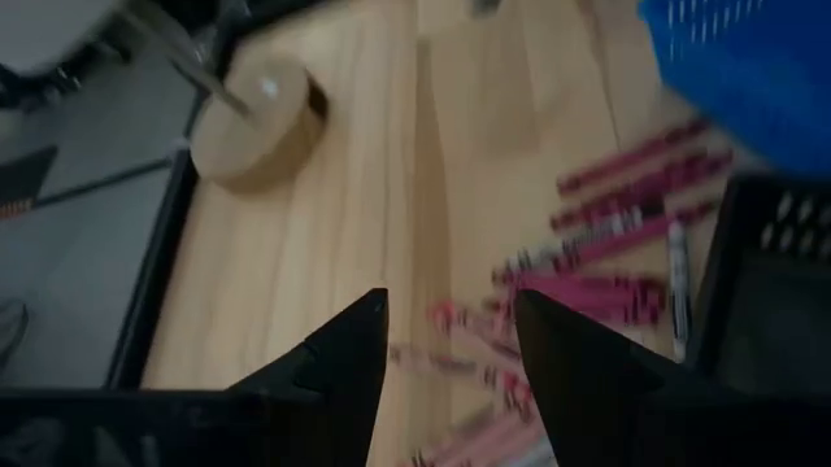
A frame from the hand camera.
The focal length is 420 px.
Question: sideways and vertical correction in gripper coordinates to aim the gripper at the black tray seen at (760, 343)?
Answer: Right: 147 mm, then down: 56 mm

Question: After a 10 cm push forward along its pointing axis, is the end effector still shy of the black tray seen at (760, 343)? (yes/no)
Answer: No

